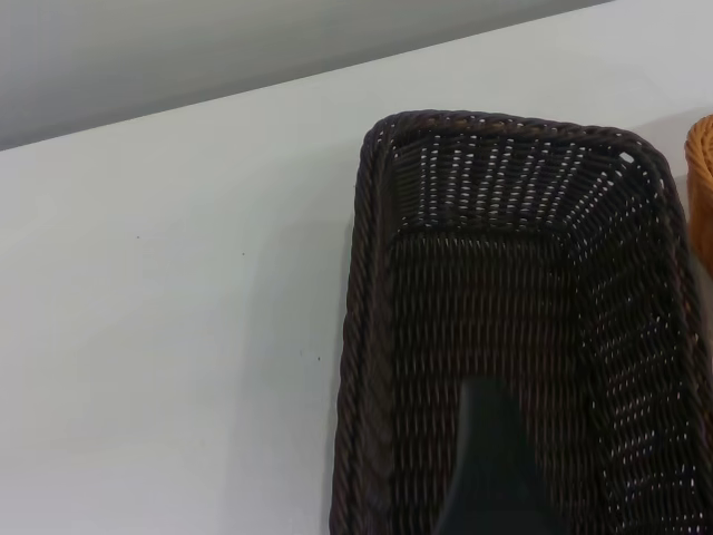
> Going by depth from the camera, is the black basket at x=479, y=323 the nearer one relative to the point at x=203, y=162? Reply YES or NO.
YES
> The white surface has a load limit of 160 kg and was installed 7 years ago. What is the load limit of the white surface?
The load limit of the white surface is 160 kg.
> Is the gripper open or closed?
It can't be told from this photo, as only a blurry dark shape shows at the bottom.
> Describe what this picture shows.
An empty dark woven basket sits on a white surface, with part of an orange-brown woven object at the right edge.
> i need the depth for the point at x=347, y=445
Roughly is fine.
348 millimeters
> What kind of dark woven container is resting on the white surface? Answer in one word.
Basket
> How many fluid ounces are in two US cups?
There are 16 US fluid ounces in two US cups.
